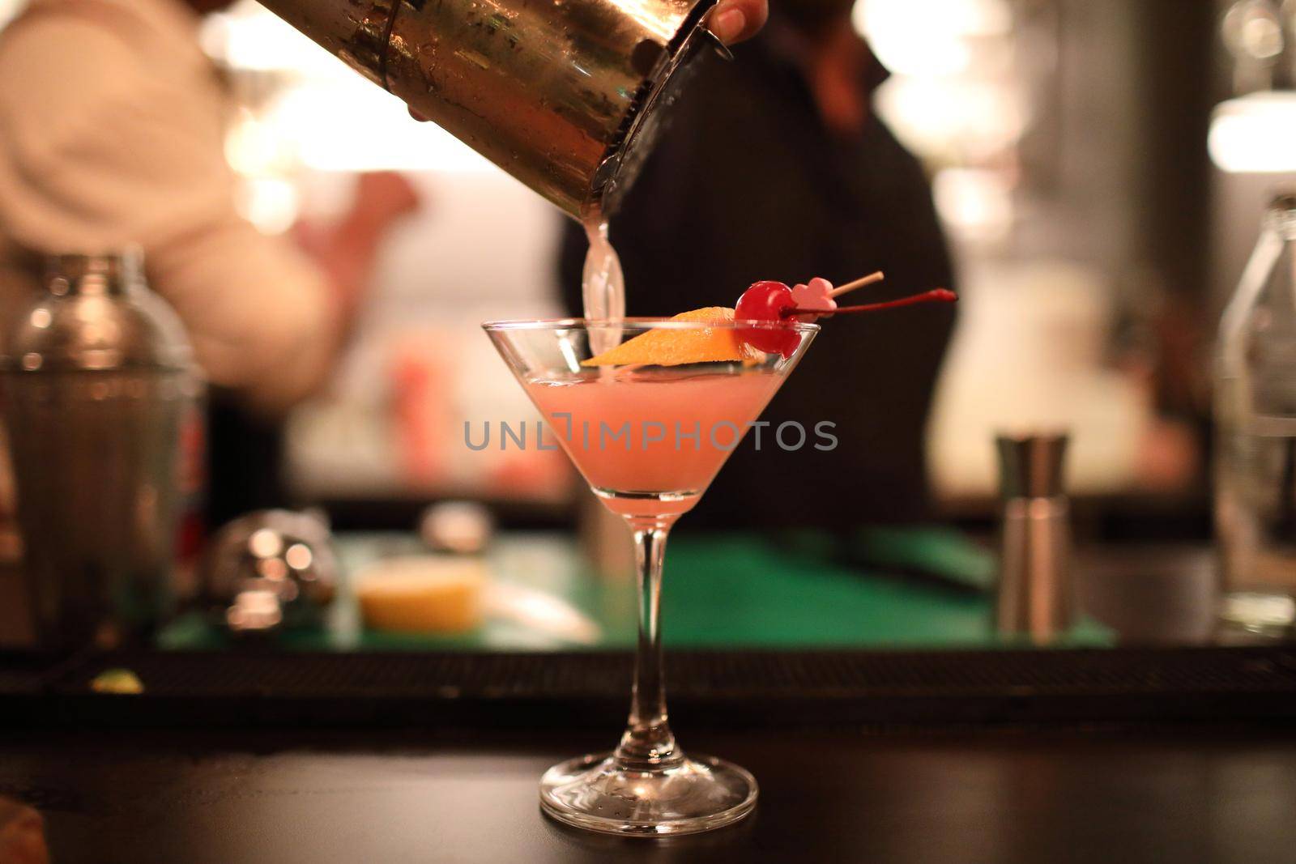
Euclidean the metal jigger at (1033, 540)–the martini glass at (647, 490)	246 mm.
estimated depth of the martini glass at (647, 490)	598 mm.
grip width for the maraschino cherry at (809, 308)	25 mm.
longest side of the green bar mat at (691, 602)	497 mm.
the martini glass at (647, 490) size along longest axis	180 mm.
